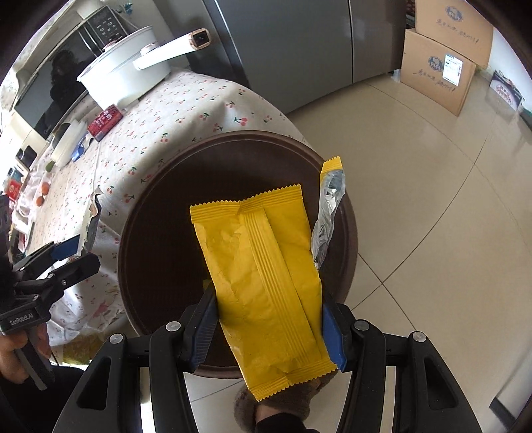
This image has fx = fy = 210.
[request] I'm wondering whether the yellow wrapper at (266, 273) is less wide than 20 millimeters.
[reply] No.
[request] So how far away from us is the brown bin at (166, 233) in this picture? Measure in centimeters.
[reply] 27.1 centimeters.
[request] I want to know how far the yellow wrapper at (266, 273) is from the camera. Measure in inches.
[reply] 3.9 inches.
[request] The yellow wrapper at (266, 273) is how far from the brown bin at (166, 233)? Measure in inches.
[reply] 8.9 inches.
